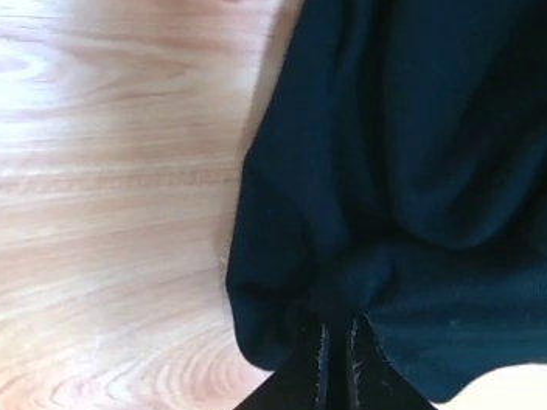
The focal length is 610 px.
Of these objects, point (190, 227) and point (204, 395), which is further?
point (204, 395)

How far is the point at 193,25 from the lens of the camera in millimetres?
119

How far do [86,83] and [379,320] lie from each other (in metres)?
0.081

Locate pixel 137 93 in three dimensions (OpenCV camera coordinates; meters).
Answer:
(-0.026, -0.021, 0.124)

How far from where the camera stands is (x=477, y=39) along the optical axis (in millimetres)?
121

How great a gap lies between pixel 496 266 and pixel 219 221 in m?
0.064

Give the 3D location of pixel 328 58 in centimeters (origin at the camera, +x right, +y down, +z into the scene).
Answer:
(1.1, -2.9, 12.3)

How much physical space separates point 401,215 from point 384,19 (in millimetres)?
41

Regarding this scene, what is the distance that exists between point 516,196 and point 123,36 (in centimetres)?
8.5

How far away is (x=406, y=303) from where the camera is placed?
0.450 ft

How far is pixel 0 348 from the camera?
15.1cm

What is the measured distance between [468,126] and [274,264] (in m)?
0.055

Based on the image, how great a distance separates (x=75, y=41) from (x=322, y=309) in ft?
0.248

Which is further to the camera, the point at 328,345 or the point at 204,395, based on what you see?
the point at 204,395

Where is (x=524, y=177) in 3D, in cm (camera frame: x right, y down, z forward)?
(5.3, -0.6, 12.4)

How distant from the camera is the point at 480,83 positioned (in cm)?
12.5

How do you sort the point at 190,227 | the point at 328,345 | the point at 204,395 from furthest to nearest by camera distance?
the point at 204,395 → the point at 190,227 → the point at 328,345

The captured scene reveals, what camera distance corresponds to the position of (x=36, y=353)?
0.153 metres

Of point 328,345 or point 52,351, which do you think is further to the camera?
point 52,351

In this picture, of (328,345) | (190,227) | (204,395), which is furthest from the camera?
(204,395)

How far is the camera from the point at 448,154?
0.130 metres

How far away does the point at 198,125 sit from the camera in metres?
0.129

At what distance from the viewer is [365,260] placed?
0.450ft
